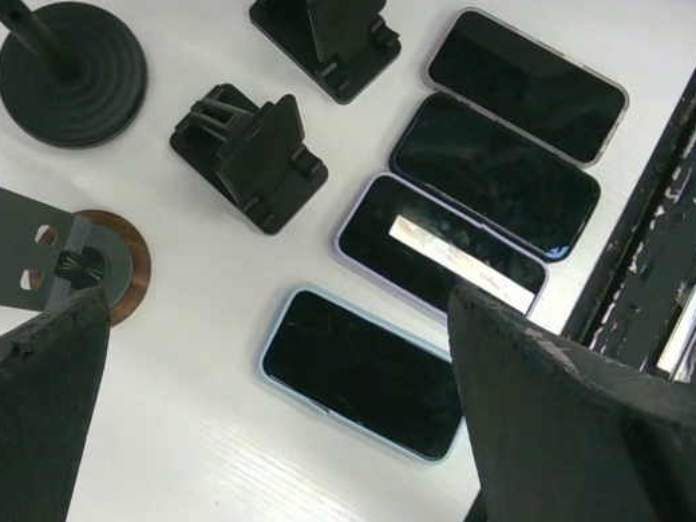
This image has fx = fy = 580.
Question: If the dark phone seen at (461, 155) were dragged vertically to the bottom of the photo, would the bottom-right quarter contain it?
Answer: Yes

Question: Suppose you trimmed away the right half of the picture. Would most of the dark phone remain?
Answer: No

